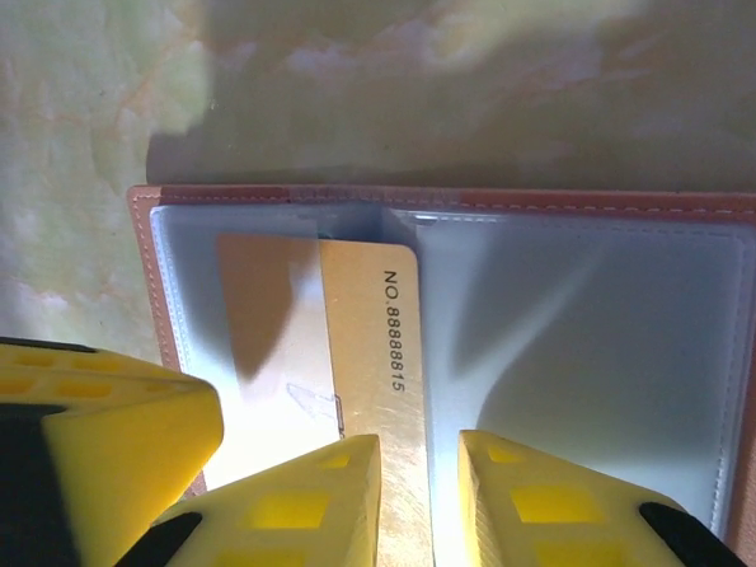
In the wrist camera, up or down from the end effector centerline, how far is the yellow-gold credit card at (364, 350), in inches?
up by 0.4 inches
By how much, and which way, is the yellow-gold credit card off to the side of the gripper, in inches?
left by 0.5 inches
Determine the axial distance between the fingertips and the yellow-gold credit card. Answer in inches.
~0.8 inches
